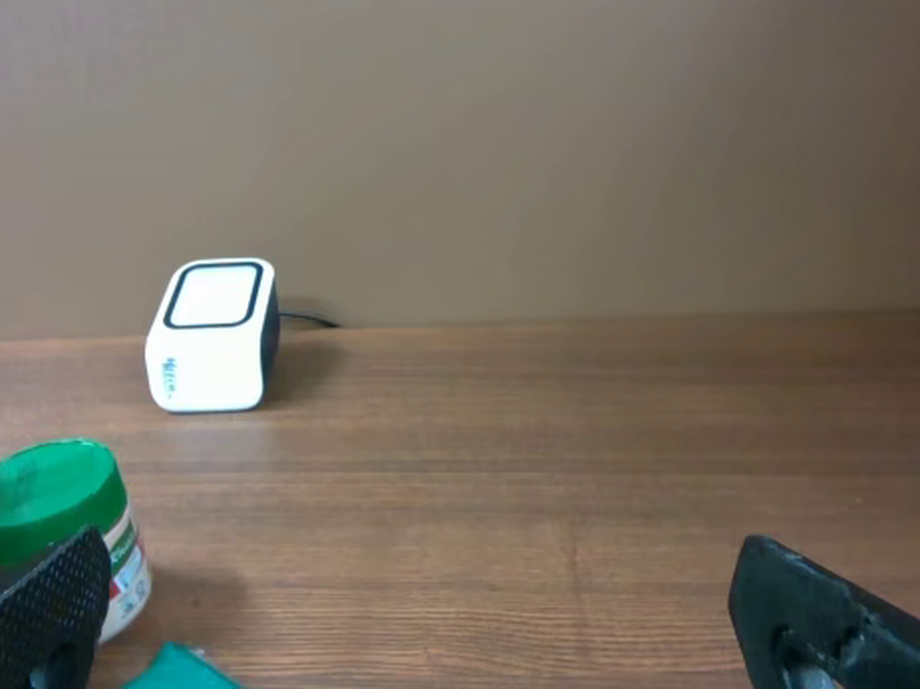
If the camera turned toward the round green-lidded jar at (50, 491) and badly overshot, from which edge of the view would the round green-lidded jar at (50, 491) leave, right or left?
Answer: right
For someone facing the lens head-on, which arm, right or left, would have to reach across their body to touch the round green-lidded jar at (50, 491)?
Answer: left
